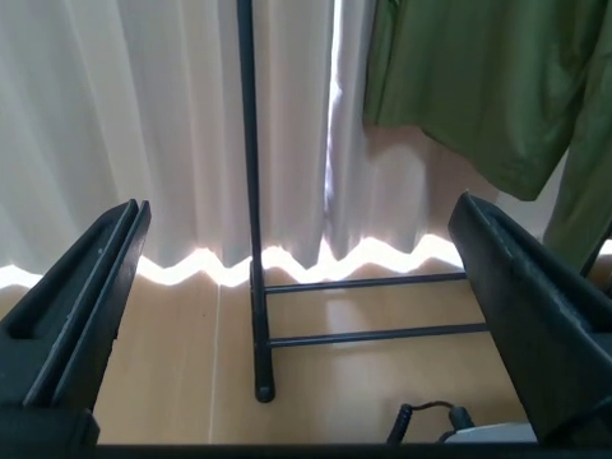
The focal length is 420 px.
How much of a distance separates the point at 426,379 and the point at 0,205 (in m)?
1.04

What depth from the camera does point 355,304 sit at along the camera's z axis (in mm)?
1026

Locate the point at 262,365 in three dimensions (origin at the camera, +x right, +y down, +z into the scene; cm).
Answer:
(-9.4, 28.2, 86.1)

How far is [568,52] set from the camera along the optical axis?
578 mm

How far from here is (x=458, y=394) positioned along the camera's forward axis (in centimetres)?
85.9

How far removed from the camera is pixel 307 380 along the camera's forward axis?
866 mm

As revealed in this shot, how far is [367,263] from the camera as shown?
1128 mm

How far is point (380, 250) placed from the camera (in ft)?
3.73

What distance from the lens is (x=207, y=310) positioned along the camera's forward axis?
997 mm

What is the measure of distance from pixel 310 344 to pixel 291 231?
0.29m

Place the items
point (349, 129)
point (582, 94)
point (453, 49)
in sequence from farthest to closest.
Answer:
point (349, 129)
point (453, 49)
point (582, 94)

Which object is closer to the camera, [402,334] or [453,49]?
[453,49]

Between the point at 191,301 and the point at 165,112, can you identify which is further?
the point at 191,301

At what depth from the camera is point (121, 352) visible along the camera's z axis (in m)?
0.90

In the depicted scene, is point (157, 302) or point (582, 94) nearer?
point (582, 94)

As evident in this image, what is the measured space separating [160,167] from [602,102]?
77.5 centimetres

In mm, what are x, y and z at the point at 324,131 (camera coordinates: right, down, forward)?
(35, -205, 882)

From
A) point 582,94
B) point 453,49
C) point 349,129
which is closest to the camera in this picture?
point 582,94

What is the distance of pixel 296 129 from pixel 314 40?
0.604 ft

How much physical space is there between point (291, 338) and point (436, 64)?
0.62 metres

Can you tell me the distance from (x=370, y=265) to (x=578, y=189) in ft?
1.85

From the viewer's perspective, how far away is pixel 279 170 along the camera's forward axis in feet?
3.17

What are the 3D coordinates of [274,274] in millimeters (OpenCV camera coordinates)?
(-86, 118, 1097)
